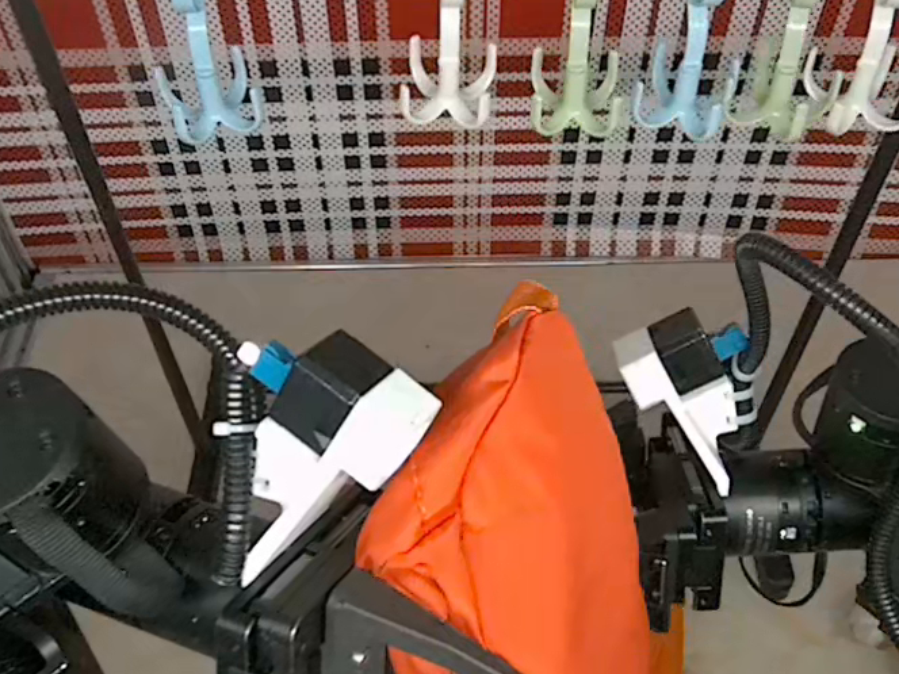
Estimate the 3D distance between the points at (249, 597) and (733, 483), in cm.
27.2
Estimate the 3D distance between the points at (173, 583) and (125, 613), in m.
0.030
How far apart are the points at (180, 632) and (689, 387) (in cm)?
26.6
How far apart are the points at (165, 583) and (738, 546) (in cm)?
29.9
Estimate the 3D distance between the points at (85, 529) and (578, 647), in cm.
17.8
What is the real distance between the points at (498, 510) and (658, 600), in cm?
17.9
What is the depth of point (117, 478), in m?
0.349
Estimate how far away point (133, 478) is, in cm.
36.0
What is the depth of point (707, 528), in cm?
48.9
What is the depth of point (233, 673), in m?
0.334
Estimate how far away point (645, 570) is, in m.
0.489
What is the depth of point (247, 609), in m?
0.333
